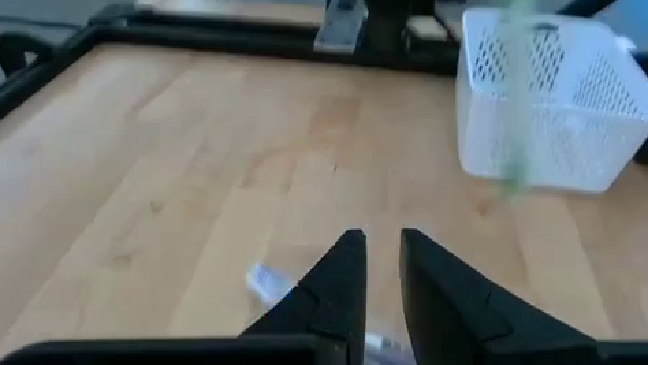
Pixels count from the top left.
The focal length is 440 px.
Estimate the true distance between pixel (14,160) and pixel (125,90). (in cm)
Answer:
13 cm
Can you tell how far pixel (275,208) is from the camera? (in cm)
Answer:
36 cm
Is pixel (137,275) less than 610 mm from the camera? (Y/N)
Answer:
Y
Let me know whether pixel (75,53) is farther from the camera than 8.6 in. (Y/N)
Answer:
Y
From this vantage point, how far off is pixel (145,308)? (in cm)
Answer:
29 cm
